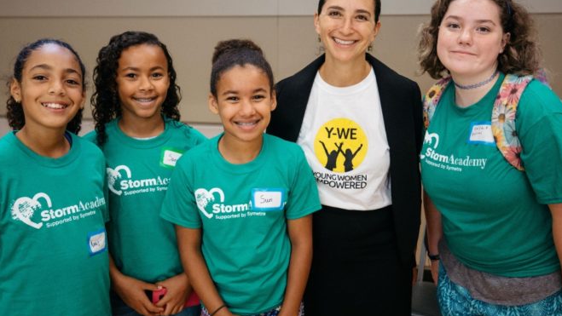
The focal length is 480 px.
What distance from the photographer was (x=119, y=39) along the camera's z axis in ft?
5.53

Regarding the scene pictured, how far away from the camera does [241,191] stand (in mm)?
1526

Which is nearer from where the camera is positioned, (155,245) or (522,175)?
(522,175)

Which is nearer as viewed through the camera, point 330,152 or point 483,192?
point 483,192

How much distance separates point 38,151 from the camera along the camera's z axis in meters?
1.46

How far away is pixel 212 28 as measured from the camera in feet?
11.8

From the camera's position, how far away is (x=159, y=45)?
1726 millimetres

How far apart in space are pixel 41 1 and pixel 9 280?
305 cm

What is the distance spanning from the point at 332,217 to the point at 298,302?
317mm

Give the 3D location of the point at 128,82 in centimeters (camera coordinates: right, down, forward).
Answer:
(-53, -26, 166)

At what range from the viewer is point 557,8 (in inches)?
125

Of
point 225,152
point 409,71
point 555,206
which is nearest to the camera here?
point 555,206

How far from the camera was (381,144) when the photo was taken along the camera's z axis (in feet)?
5.49

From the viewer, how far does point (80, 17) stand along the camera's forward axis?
374cm

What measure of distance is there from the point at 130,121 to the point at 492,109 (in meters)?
1.21

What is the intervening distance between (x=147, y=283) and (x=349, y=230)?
734 mm

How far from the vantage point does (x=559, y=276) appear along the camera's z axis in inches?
57.8

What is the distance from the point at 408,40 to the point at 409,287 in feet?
6.82

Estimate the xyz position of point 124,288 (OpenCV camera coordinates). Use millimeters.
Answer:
(-534, 446, 1625)

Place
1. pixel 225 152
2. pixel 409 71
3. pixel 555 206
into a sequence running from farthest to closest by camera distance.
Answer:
pixel 409 71
pixel 225 152
pixel 555 206

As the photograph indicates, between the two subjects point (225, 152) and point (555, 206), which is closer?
point (555, 206)

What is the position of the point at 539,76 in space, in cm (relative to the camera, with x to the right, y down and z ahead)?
(82, -26, 152)

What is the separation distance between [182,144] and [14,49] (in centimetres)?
294
